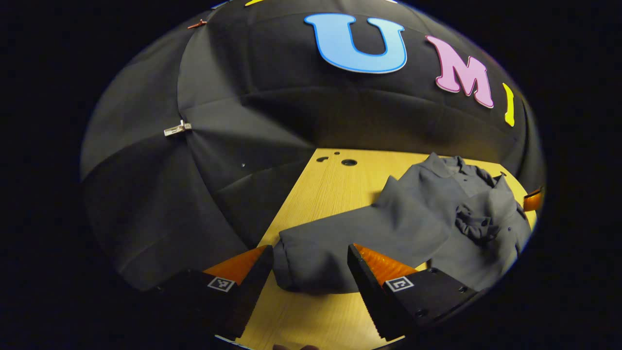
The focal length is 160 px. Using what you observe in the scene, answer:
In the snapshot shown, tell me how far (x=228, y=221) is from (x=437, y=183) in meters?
0.746

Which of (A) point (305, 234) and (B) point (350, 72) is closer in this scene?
(A) point (305, 234)

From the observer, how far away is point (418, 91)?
0.351m

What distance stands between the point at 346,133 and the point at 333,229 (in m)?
0.438

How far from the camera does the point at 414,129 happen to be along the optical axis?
1.544 feet

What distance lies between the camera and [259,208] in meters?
0.649

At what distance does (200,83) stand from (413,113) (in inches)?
30.08

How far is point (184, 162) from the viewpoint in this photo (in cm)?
38.9

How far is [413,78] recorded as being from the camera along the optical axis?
0.322 meters

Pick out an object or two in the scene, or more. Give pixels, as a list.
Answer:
- small reddish clip (198, 25)
- small silver metal clip (177, 129)

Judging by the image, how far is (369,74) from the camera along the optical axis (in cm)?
35.4

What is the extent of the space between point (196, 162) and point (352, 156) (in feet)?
1.865

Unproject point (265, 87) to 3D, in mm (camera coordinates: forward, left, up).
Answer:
(433, 156, 354)

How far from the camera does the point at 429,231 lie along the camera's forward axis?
0.206 metres

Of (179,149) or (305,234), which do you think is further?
(179,149)

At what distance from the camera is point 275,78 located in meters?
0.409

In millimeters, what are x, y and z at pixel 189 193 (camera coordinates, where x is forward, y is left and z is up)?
(413, 413, -57)
